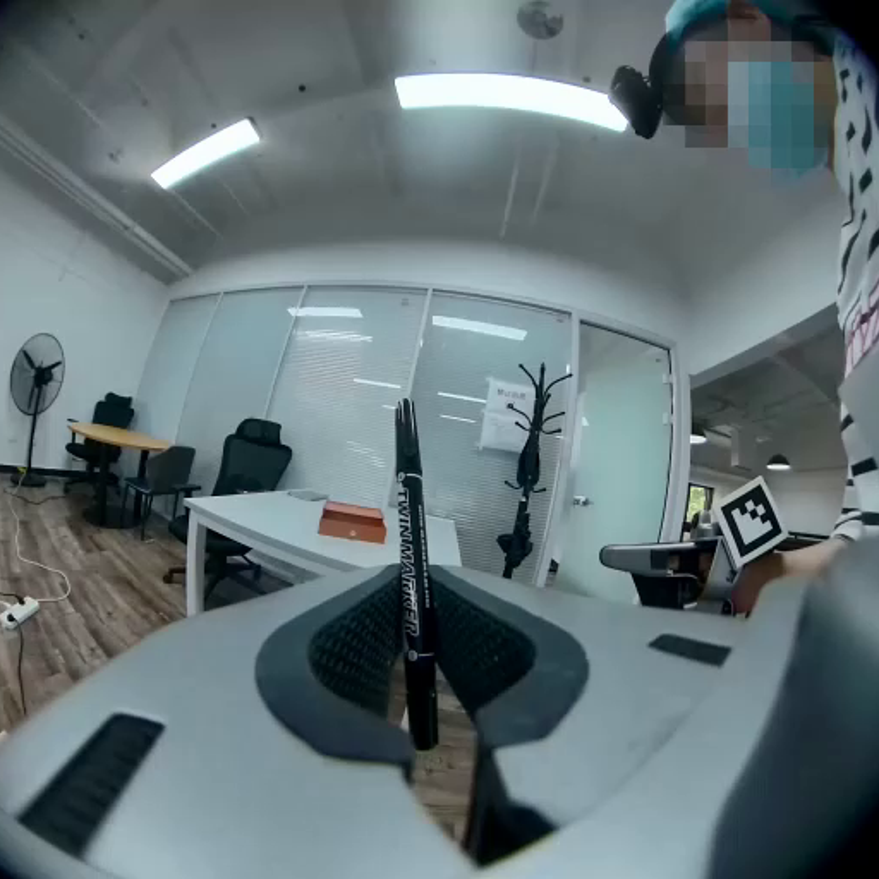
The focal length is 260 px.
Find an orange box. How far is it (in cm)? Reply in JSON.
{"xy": [344, 514], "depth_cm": 99.0}
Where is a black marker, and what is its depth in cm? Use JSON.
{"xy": [418, 612], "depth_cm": 9.4}
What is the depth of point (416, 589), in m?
0.10
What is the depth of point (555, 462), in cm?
162.3
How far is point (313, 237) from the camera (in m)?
2.12
